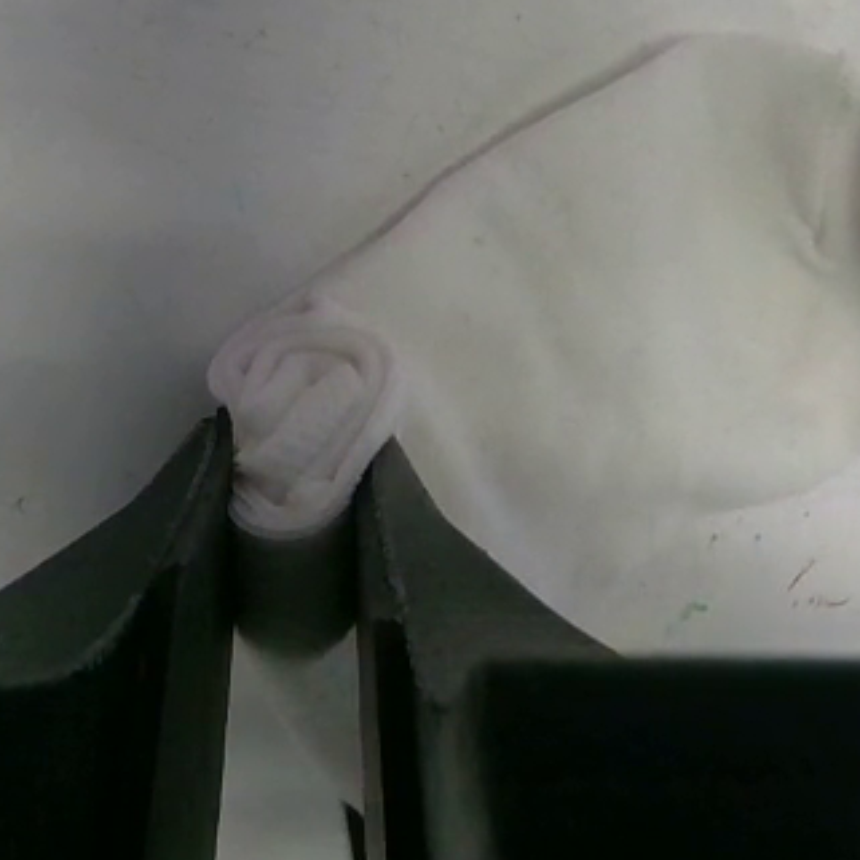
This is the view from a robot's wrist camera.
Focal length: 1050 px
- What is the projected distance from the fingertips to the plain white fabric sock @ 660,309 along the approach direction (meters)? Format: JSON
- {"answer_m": 0.039}
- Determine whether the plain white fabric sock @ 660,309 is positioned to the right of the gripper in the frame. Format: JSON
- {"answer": true}
